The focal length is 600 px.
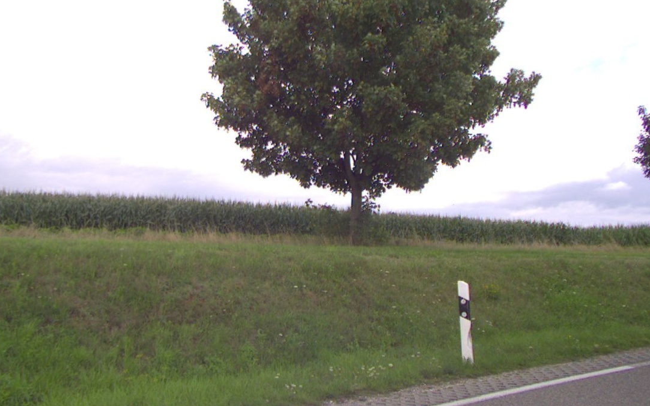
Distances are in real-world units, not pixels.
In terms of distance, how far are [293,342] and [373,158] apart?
12482 mm

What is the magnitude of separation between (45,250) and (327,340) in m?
4.11

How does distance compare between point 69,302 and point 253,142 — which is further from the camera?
point 253,142

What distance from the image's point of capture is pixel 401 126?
19067 millimetres

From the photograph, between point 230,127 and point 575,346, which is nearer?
point 575,346

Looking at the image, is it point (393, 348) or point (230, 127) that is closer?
point (393, 348)

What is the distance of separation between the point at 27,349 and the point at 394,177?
44.9 ft

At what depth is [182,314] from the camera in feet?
25.7

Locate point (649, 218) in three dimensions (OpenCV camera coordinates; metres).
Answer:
(21.98, 1.13, 44.30)

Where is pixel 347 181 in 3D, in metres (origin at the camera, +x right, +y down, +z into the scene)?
(0.69, -0.68, 20.36)

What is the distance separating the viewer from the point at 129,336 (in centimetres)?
704

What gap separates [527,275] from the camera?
12.7 m

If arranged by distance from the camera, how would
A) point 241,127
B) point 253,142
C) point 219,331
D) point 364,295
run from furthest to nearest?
point 253,142 → point 241,127 → point 364,295 → point 219,331

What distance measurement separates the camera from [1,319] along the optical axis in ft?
20.7

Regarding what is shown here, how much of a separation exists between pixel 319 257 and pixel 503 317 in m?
3.39

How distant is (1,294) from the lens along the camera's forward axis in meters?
6.70

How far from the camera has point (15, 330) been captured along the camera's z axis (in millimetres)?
6250

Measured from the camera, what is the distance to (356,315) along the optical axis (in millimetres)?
9428

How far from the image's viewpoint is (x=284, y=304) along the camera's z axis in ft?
29.7

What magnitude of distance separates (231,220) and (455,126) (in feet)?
42.0

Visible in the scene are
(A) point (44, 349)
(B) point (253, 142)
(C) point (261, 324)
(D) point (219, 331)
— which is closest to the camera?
(A) point (44, 349)

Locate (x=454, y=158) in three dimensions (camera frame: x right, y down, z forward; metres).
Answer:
(3.92, -1.28, 19.27)

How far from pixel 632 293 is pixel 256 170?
12305mm
